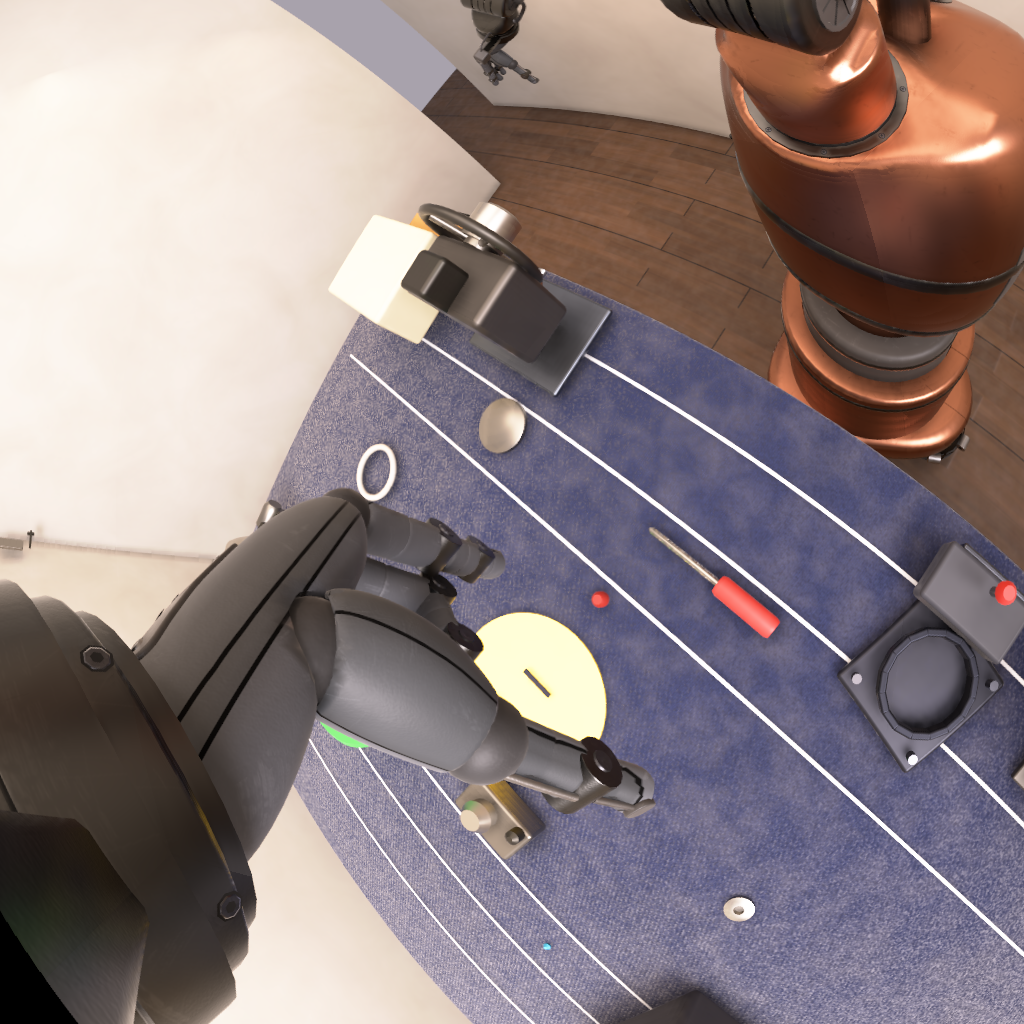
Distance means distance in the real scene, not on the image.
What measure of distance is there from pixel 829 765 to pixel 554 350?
692 millimetres

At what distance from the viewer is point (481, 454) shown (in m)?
0.819

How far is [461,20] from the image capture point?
135.4cm

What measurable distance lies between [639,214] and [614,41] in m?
0.662

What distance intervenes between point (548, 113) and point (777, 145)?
85.29 inches

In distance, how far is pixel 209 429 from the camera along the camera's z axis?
5.764 feet

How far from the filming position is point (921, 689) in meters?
0.411

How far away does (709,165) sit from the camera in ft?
4.563

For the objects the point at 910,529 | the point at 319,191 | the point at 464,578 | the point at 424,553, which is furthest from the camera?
the point at 319,191

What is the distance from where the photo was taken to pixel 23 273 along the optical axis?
2.988 ft

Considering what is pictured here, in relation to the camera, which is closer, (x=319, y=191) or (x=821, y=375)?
(x=821, y=375)

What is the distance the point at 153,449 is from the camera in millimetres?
1619

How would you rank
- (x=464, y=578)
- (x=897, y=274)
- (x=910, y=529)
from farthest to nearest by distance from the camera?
(x=910, y=529) → (x=897, y=274) → (x=464, y=578)

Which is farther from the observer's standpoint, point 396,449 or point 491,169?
point 491,169

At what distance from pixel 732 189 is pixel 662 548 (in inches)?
56.69

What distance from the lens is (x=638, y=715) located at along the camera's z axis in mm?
620

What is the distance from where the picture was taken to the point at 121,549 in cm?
172.1

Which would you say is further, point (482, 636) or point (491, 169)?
point (491, 169)

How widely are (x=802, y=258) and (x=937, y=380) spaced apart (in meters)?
0.415

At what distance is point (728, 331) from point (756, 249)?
0.308 meters

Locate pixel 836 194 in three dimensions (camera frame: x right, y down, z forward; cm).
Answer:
(29.0, -28.3, 32.2)

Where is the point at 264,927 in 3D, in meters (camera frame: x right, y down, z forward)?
(-0.654, 1.098, 0.898)

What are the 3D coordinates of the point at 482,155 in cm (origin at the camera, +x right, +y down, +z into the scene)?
(-14.3, -173.4, 202.9)
